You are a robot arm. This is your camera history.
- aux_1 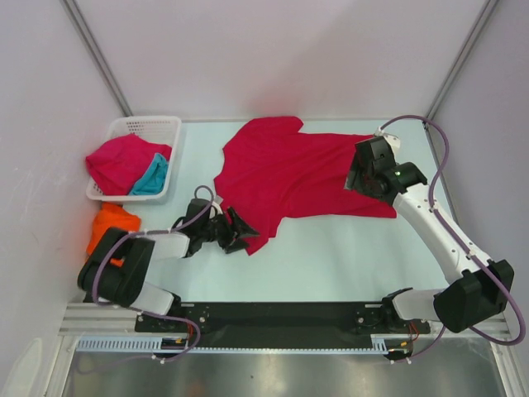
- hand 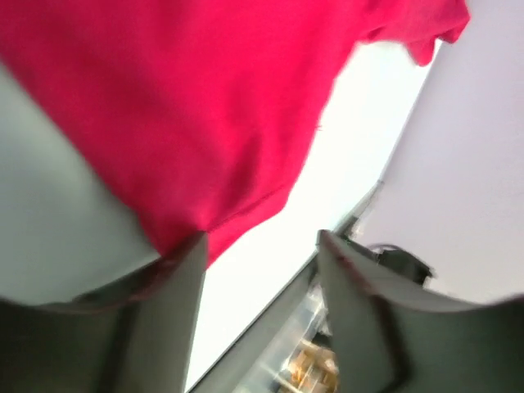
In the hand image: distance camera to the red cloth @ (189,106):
9.9 centimeters
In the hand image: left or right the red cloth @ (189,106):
Left
